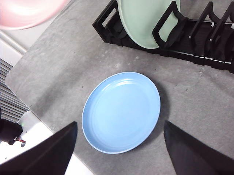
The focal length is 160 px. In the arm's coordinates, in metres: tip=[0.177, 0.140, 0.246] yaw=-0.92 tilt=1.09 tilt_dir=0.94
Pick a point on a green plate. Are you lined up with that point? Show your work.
Green plate: pixel (146, 22)
Spot straight below the gripper: (181, 174)
Offset right in the image ≈ 0.002 m
Offset up in the image ≈ 0.321 m
Image right, in the arm's axes = (cos(yaw), sin(yaw)) = (cos(-0.92), sin(-0.92)) = (0.606, -0.796)
Image up, in the arm's axes = (-sin(yaw), cos(yaw)) = (0.796, 0.606)
Move = offset right × image right + offset up × image up = 0.002 × (0.606, -0.796) + 0.321 × (0.796, 0.606) = (0.257, 0.193) m
Target = tip + move = (0.177, 0.140) + (0.257, 0.193) = (0.434, 0.333) m
Length of the move = √(0.257² + 0.193²) = 0.321 m
Lined up (within 0.02 m)? 0.321 ≥ 0.02, so no
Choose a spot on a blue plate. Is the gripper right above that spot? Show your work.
Blue plate: pixel (121, 111)
Spot straight below the gripper: (181, 174)
Offset right in the image ≈ -0.106 m
Offset up in the image ≈ 0.138 m
Image right, in the arm's axes = (cos(yaw), sin(yaw)) = (cos(-0.92), sin(-0.92)) = (0.606, -0.796)
Image up, in the arm's axes = (-sin(yaw), cos(yaw)) = (0.796, 0.606)
Move = offset right × image right + offset up × image up = -0.106 × (0.606, -0.796) + 0.138 × (0.796, 0.606) = (0.046, 0.168) m
Target = tip + move = (0.177, 0.140) + (0.046, 0.168) = (0.223, 0.308) m
Length of the move = √(0.046² + 0.168²) = 0.174 m
Lined up (within 0.02 m)? 0.174 ≥ 0.02, so no
